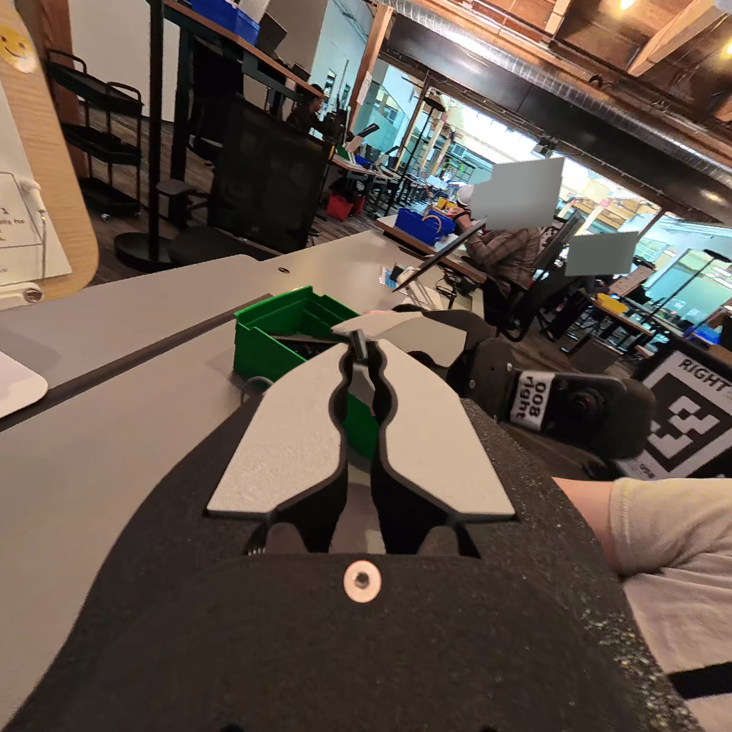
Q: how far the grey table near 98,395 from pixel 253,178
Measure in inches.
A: 55.5 in
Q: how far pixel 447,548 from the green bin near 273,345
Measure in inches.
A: 15.4 in
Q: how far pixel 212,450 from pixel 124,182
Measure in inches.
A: 139.7 in
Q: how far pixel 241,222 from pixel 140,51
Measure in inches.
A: 179.0 in
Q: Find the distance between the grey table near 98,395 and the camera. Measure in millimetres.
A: 361 mm
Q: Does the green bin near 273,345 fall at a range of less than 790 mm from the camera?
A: Yep
